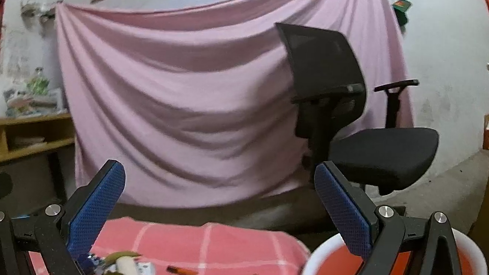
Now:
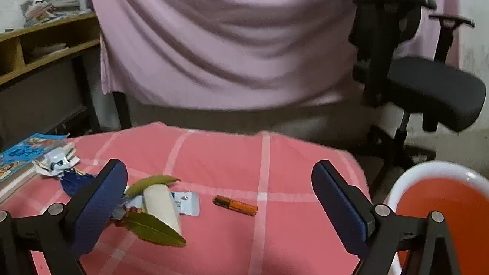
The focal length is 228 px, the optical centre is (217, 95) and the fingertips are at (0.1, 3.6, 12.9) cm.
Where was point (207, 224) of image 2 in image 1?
out of view
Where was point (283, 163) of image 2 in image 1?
[220, 244]
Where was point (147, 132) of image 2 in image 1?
[117, 224]
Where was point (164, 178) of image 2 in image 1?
[131, 253]
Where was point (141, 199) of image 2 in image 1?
[114, 266]
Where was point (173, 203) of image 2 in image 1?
[137, 269]
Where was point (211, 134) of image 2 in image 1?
[167, 226]
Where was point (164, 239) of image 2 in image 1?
out of view
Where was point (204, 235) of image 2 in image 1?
out of view
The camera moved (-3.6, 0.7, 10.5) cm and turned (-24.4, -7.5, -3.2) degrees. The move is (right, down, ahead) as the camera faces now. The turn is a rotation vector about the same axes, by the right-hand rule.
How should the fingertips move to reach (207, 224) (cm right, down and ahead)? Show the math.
Same point in image 1: out of view, so can't triangulate
Estimated depth ~ 17.4 cm
Right of the camera ~ -0.9 cm
Down from the camera ~ 11.1 cm
Offset = (right, down, depth) - fingertips = (-0.9, 11.1, 17.4) - (0.1, 3.6, 12.9) = (-1.0, 7.5, 4.5) cm
Would the fingertips close on that exact spot? no
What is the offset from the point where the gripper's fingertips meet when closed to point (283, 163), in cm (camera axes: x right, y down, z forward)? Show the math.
Same point in image 1: (220, 244)
Lens distortion: too large to triangulate
Estimated depth ~ 23.5 cm
Right of the camera ~ 7.3 cm
Down from the camera ~ 7.4 cm
Offset = (right, down, depth) - fingertips = (7.3, 7.4, 23.5) - (0.1, 3.6, 12.9) = (7.2, 3.8, 10.6) cm
Would the fingertips close on that exact spot? no
